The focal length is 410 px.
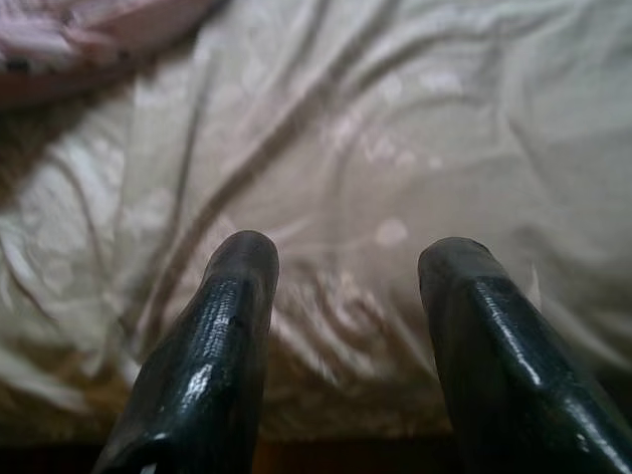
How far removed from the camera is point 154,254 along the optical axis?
0.304 m

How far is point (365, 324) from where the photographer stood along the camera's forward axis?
0.268 metres

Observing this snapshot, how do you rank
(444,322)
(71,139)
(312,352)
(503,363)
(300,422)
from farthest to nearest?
(71,139), (300,422), (312,352), (444,322), (503,363)

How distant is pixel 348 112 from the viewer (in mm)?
339

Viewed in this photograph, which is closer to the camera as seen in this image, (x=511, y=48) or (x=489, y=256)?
(x=489, y=256)

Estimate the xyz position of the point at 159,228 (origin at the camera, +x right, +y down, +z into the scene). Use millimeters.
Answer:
(-123, -7, 313)

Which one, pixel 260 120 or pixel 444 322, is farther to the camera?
pixel 260 120

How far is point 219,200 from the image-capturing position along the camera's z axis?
316mm

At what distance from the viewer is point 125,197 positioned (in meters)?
0.334

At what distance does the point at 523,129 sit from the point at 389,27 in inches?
6.52

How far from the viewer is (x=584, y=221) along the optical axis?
0.258 meters

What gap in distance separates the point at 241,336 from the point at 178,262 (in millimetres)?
253

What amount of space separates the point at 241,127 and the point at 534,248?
24.9cm

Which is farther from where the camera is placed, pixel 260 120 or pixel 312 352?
pixel 260 120

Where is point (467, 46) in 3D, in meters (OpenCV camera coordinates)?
(0.134, -0.168, 0.348)

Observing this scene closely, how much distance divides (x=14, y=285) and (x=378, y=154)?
309mm

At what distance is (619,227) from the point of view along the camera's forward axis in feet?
0.827

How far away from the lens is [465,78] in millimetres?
333

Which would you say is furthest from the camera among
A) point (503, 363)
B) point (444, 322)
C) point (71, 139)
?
point (71, 139)

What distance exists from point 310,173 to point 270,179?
32 mm

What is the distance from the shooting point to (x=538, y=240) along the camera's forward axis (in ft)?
0.852

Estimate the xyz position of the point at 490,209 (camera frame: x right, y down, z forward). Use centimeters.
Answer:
(12.0, -1.9, 27.4)

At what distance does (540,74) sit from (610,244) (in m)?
0.153
